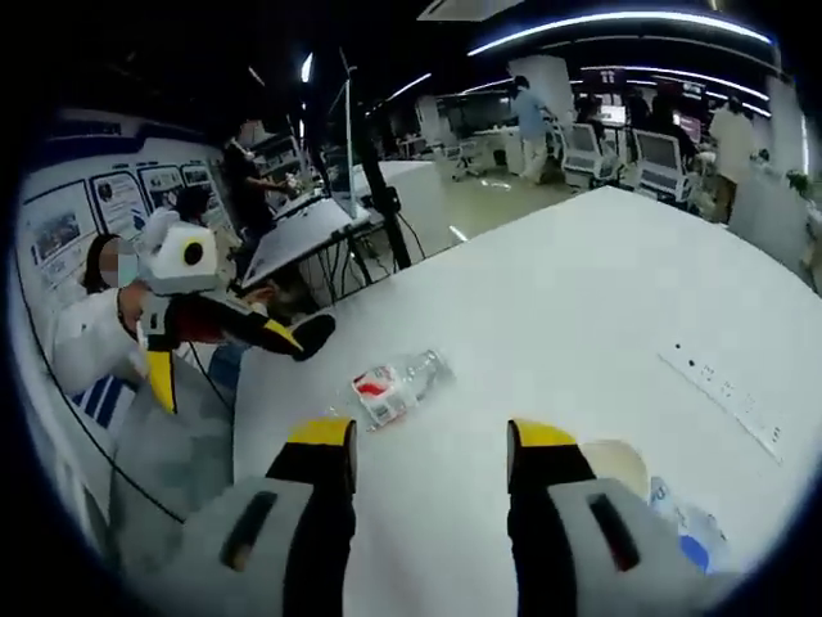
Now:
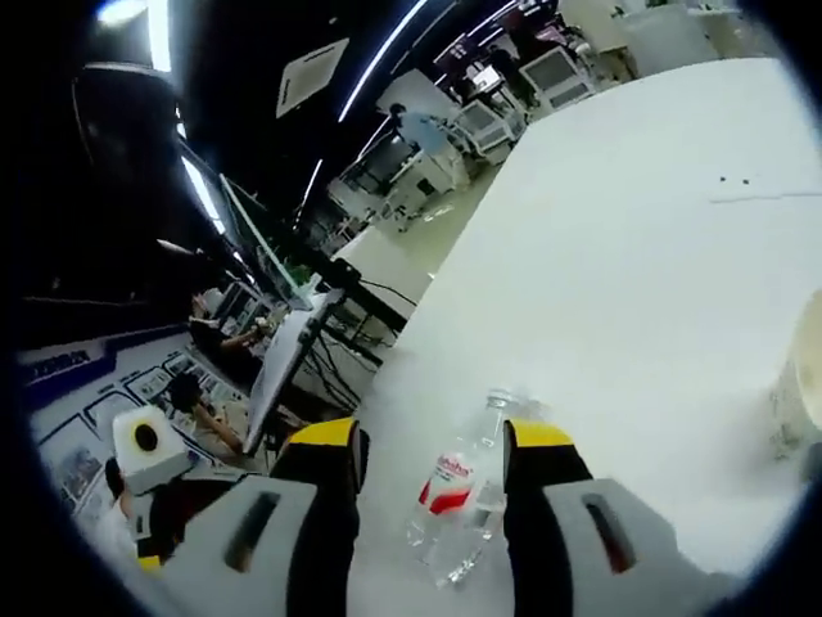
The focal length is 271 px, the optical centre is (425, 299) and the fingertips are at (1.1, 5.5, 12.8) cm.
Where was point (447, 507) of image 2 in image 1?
[368, 391]
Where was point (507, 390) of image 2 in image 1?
[440, 351]
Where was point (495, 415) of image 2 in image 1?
[425, 360]
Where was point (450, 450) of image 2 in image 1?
[388, 363]
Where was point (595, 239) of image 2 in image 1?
[570, 308]
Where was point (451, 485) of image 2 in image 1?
[378, 380]
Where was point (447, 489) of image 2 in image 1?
[374, 381]
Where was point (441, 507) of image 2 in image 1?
[364, 389]
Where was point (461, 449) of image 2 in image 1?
[394, 367]
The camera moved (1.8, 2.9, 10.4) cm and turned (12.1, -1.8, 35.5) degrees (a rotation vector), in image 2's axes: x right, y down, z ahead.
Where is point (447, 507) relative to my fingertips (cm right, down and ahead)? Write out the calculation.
In image 1: (368, 391)
Lens distortion: too large to triangulate
Estimated depth ~ 13.4 cm
Right of the camera ~ 1.4 cm
Down from the camera ~ 13.2 cm
From the fingertips = (right, down, depth) - fingertips = (1.4, 13.2, 13.4) - (1.1, 5.5, 12.8) = (0.3, 7.7, 0.6) cm
Is that point where the fingertips would close? no
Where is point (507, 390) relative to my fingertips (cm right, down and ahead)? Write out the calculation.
In image 1: (440, 351)
Lens distortion: small
With the camera's turn undone = (440, 351) rotated by (-12.1, 1.8, -35.5) degrees = (496, 388)
Shift in x = 496 - 507 = -11 px
Pixels from centre = 496 - 425 = 71 px
Depth = (focal length * move right - pixels from centre * move ahead) / shift = (271 * 1.8 - 71 * 10.4) / (-11) = (487.8 - 738.4) / (-11) = -250.6 / (-11) = 22.8 cm
Right of the camera ~ 7.4 cm
Down from the camera ~ 8.2 cm
From the fingertips = (right, down, depth) - fingertips = (7.4, 8.2, 22.8) - (1.1, 5.5, 12.8) = (6.3, 2.7, 10.0) cm
Is that point where the fingertips would close? no
